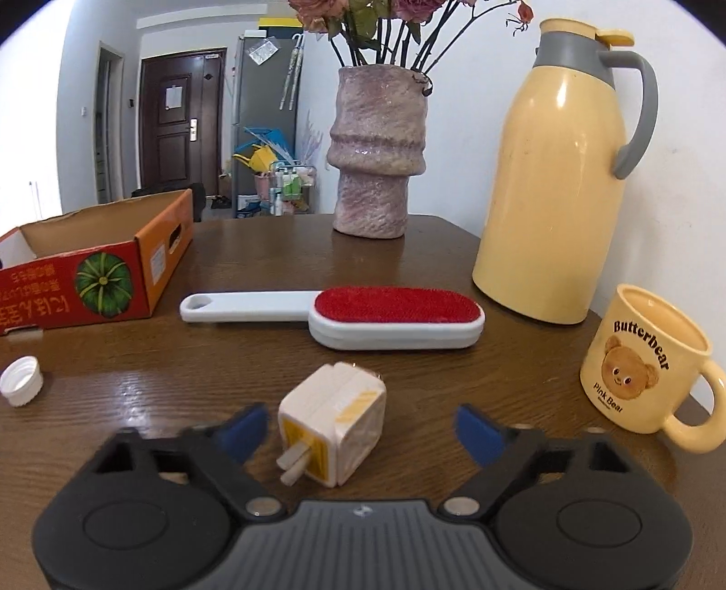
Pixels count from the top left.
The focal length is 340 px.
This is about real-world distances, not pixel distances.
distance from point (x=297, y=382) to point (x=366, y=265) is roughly two hundred one millimetres
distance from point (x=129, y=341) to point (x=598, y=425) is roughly three hundred fifty millimetres
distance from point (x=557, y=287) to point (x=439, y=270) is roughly one hundred forty-two millimetres
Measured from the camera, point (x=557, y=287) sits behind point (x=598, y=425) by ninety-one millimetres.
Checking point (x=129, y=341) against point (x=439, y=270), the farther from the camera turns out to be point (x=439, y=270).
